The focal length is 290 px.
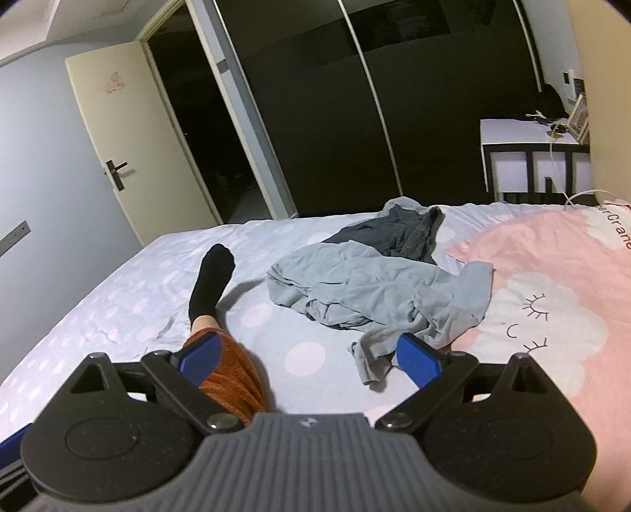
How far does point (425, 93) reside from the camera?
1244mm

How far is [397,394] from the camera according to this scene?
366 millimetres

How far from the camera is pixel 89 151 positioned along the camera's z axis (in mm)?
1612

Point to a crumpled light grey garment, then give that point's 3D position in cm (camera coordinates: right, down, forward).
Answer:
(379, 292), at (12.7, 4.7, 51.8)

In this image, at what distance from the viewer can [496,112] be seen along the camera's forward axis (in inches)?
43.25

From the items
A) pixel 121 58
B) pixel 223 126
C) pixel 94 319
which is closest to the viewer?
pixel 94 319

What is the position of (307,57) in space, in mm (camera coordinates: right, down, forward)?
(-3, -1213, 1419)

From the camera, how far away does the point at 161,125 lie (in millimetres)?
2074

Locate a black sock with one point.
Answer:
[211, 284]

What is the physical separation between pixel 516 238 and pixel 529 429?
54.8 cm

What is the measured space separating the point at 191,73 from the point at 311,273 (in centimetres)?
275.0

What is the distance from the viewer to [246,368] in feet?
1.499

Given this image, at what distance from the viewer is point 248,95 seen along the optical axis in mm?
1742

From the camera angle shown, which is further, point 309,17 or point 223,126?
point 223,126

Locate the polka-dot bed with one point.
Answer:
[276, 315]

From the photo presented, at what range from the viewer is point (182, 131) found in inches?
89.12

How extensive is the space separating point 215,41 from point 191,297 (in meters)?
1.857

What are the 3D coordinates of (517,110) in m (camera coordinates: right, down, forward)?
(1.025, -0.758, 1.027)

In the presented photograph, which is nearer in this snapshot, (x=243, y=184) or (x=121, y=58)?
(x=121, y=58)

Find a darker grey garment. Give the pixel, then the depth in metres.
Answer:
[398, 232], 0.609 metres

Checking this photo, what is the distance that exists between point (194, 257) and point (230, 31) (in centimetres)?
163.4

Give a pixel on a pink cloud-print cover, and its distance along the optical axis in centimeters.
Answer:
(552, 299), 32.6 centimeters
